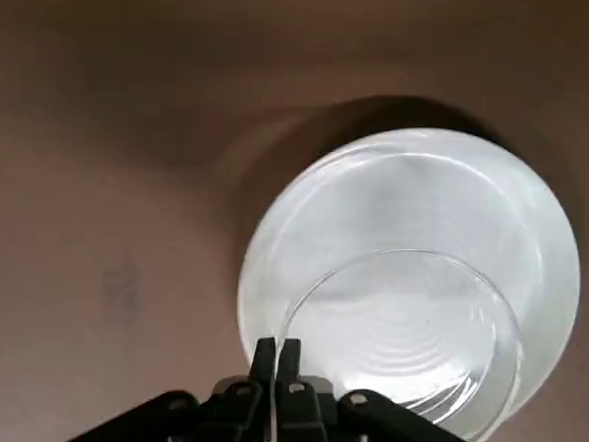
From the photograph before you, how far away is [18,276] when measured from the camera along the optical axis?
209mm

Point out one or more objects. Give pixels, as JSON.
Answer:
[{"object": "inner ring", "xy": [408, 330]}]

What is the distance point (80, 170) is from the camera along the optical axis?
0.656 ft

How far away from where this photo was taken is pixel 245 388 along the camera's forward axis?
0.356ft

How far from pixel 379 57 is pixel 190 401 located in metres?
0.178

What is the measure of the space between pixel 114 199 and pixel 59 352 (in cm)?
9.8

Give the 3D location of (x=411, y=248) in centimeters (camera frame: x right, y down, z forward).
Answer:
(6.6, 1.6, 21.1)

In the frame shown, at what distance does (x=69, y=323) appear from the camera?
0.215 meters

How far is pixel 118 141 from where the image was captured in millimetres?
198

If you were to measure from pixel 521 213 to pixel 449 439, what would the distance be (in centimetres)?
15.9

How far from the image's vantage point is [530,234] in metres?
0.207

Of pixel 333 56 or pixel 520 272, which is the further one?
pixel 520 272

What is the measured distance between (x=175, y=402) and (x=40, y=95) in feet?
0.569

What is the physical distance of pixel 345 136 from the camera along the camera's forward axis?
20.2 cm

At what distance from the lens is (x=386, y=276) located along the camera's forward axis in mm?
214

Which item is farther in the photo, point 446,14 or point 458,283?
point 458,283

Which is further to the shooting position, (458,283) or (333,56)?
(458,283)

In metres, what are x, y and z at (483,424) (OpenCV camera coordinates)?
(0.113, 0.122, 0.220)
